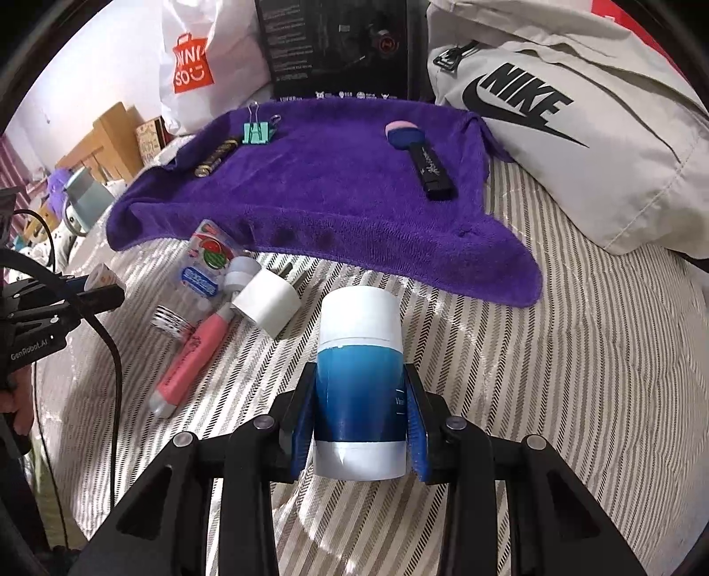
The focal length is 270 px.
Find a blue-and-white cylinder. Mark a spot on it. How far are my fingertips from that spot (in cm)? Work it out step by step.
Where the fingertips would meet: pixel (362, 376), depth ≈ 12.9 cm
Blue-and-white cylinder: pixel (360, 413), depth ≈ 8.7 cm
Forward = object depth − fingertip depth = 8.7 − 12.9 = -4.2 cm
Right of the fingertips ≈ -0.1 cm
Down from the fingertips ≈ 0.1 cm
Straight-line distance = √(forward² + right² + down²) = √((-4.2)² + (-0.1)² + 0.1²) = 4.2 cm
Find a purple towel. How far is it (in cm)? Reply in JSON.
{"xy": [328, 191], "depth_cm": 21.0}
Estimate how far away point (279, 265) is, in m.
0.181
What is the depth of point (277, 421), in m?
0.076
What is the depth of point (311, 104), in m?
0.263
